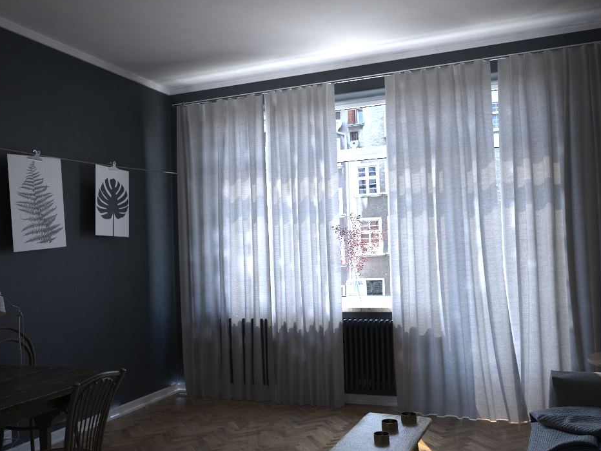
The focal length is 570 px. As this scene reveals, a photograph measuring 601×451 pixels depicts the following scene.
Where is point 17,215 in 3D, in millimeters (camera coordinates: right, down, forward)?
(-1919, -65, 3909)

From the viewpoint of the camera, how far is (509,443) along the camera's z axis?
12.4ft

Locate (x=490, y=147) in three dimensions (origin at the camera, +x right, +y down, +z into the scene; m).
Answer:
(1.48, -0.61, 4.43)

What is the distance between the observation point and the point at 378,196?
5.15 meters

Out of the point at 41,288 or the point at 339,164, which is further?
the point at 339,164

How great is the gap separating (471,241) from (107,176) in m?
2.97

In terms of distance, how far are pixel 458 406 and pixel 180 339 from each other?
108 inches

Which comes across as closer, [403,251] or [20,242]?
[20,242]

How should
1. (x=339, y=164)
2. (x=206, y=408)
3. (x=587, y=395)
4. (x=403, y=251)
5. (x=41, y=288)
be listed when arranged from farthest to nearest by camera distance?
(x=339, y=164) > (x=206, y=408) > (x=403, y=251) > (x=41, y=288) > (x=587, y=395)

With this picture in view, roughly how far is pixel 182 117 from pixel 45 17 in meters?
1.69

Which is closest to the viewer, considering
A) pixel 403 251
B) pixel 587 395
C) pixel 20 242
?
pixel 587 395

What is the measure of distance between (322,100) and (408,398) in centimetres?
260

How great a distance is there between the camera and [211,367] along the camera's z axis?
17.4 feet

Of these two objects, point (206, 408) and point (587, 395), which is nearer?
point (587, 395)

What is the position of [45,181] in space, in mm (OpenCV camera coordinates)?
(-1834, -314, 4153)

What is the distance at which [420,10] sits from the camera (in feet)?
13.2

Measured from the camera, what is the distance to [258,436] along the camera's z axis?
4143mm

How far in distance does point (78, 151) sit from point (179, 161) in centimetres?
109

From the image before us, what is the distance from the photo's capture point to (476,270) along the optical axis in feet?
14.3

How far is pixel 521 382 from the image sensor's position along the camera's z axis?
4.25 meters

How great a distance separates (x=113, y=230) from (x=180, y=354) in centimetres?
156

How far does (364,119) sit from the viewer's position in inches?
206

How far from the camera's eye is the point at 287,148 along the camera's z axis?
16.7 ft
